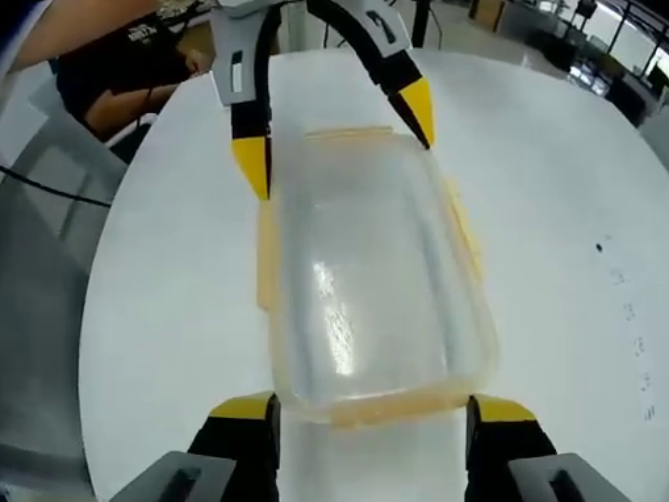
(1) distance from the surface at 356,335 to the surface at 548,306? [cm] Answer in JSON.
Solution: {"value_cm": 17.1}
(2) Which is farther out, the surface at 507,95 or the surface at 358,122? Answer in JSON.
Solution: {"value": "surface at 507,95"}
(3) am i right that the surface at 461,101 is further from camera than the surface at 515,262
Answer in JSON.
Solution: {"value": true}
